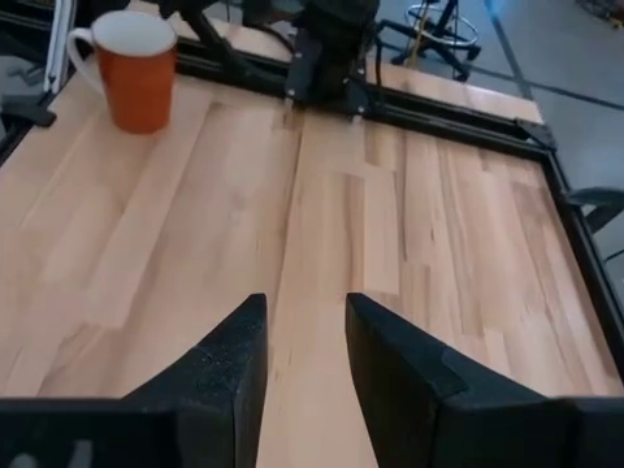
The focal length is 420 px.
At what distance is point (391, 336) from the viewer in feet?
0.27

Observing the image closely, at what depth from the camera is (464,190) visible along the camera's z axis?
62.9 cm

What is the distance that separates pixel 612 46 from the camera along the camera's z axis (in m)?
3.70

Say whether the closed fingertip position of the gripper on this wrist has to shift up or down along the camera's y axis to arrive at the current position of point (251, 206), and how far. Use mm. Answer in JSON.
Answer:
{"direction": "up", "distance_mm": 53}

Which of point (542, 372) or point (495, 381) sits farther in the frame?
point (542, 372)

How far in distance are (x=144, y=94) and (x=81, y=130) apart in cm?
10.2

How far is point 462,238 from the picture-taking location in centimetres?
56.6

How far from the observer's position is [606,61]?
3.48 m

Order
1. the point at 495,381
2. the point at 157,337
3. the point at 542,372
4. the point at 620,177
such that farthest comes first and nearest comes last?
the point at 620,177 → the point at 542,372 → the point at 157,337 → the point at 495,381

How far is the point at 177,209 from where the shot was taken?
18.63 inches

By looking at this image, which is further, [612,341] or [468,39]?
[468,39]

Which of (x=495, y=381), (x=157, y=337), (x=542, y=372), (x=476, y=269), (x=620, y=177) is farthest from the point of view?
(x=620, y=177)

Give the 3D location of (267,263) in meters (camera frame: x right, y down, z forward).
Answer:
(-0.051, 0.032, 0.463)

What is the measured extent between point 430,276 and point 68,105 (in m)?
0.51

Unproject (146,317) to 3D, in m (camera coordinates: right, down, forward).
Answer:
(-0.158, 0.080, 0.388)

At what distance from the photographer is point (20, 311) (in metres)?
0.36

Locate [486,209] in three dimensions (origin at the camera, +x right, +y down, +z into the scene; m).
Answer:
(0.241, -0.033, 0.614)

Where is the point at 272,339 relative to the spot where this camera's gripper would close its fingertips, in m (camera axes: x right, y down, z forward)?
(-0.039, 0.084, 0.301)

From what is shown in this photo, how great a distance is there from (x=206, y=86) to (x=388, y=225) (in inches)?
13.35

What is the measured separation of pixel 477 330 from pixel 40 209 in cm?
49.3

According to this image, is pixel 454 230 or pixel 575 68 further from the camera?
pixel 575 68

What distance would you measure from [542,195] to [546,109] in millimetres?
2466

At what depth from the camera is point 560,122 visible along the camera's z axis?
2.71 m

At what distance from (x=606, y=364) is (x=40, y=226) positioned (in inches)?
25.01

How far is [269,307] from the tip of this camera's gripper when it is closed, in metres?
0.33

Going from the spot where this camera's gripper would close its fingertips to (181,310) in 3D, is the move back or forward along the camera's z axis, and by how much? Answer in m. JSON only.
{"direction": "forward", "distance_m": 0.293}

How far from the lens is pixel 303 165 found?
1.878ft
